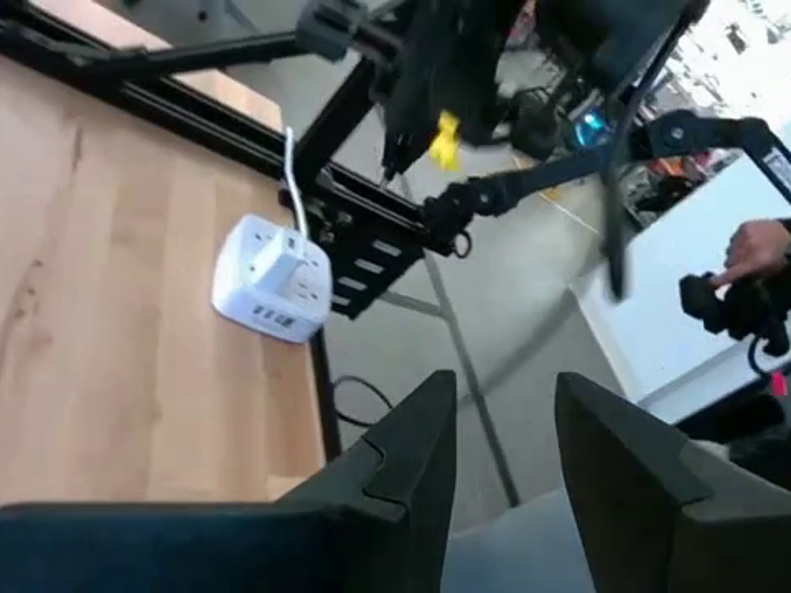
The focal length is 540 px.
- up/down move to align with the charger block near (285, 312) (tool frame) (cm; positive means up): -12
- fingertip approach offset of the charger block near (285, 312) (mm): 348
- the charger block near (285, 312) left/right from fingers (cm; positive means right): -16
